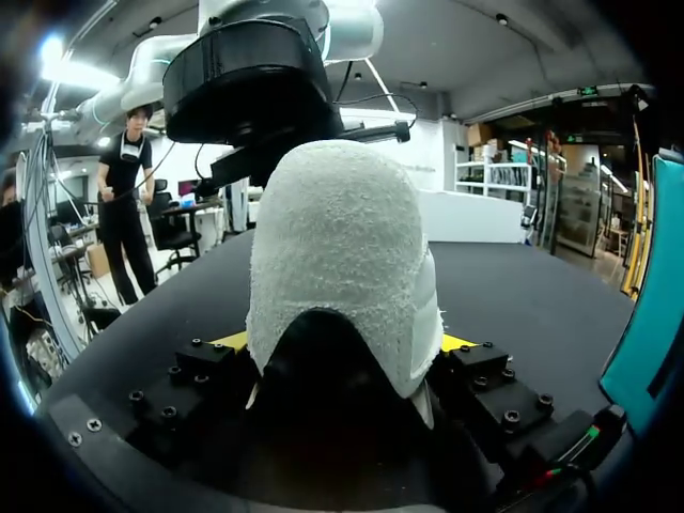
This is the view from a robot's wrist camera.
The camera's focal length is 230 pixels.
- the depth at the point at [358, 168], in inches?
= 2.9
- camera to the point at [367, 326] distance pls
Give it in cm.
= 6.7
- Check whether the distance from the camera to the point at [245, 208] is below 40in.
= Nope
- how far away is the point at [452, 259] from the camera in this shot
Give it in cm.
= 32.9
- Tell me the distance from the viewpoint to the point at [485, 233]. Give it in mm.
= 427
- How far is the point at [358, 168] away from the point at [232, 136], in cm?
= 7.6
